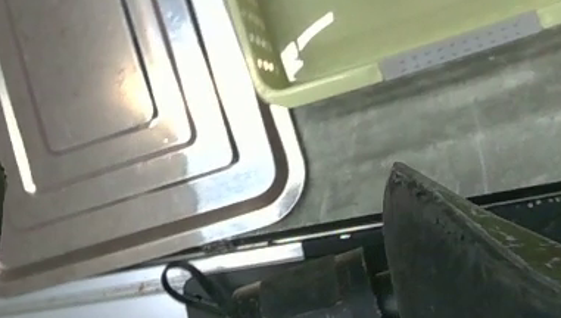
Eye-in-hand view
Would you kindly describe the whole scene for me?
A shiny metal tray or lid with stepped, rounded edges lies on a grey surface, next to part of a light green plastic container. Along the bottom are dark gripper parts, a loop of black cable and a pale strip near the edge of the surface.
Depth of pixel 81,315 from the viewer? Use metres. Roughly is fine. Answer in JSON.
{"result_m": 0.44}
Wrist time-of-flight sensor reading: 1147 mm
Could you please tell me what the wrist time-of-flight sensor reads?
1147 mm
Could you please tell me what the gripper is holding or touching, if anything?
The gripper doesn't appear to be holding anything.
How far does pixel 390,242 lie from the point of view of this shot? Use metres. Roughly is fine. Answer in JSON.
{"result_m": 0.14}
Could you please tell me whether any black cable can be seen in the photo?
Yes, there is a loop of black cable near the bottom.
